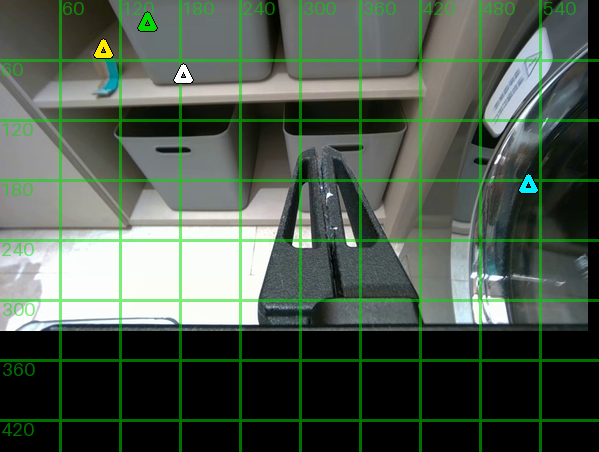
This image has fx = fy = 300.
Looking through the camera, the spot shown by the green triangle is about 46.4 cm away.
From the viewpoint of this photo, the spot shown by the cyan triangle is 29.1 cm away.
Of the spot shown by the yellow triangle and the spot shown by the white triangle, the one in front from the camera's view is the spot shown by the white triangle.
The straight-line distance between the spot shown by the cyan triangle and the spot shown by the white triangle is 53.0 cm.
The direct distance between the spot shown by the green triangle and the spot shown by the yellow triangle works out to 30.6 cm.
